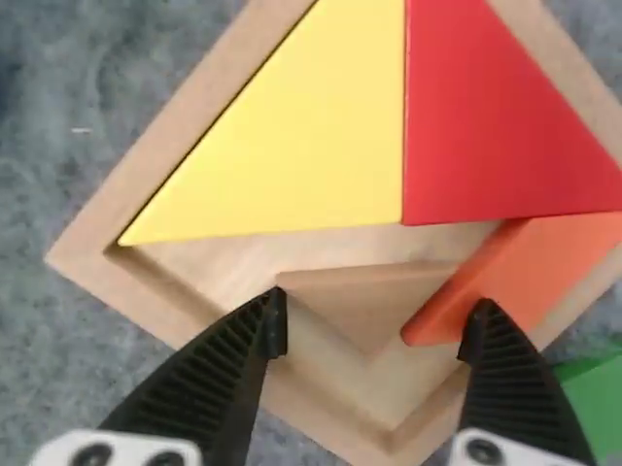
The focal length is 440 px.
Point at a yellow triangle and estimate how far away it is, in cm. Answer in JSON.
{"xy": [303, 152], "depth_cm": 10.6}
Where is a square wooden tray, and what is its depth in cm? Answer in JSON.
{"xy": [379, 403], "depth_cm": 13.6}
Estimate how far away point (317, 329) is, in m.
0.126
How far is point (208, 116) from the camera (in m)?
0.102
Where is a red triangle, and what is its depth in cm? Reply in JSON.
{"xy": [500, 148], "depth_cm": 11.2}
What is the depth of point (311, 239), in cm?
11.9
